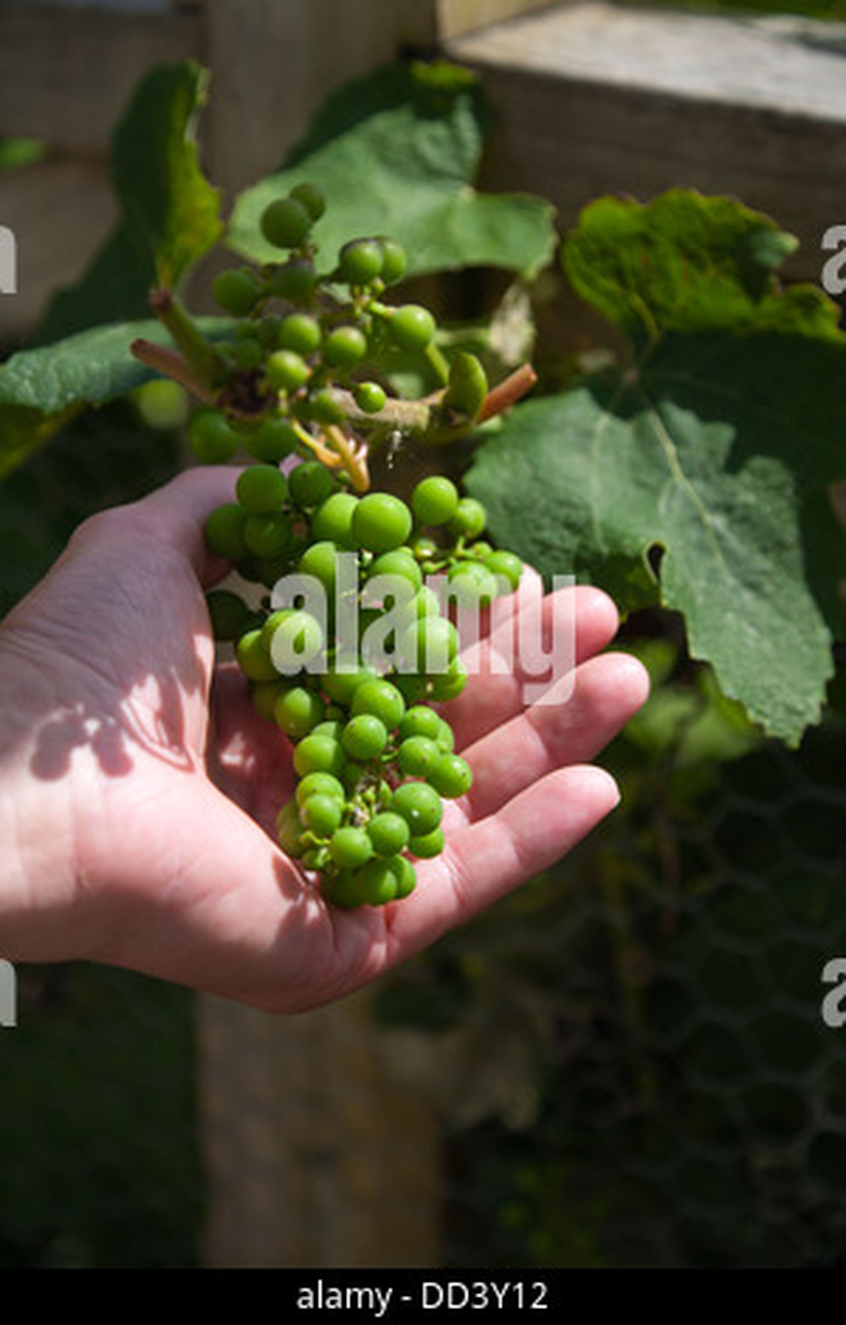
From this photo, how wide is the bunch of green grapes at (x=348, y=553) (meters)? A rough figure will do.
About 0.07 m across.
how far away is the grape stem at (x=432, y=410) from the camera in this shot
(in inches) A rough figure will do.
The grape stem at (x=432, y=410) sits about 21 in away.
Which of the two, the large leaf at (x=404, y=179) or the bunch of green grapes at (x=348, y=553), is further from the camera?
The large leaf sits farther back.
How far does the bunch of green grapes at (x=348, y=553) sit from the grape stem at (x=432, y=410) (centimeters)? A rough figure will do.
Around 4 cm.
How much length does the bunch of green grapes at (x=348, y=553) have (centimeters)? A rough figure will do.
Somewhere around 17 cm.
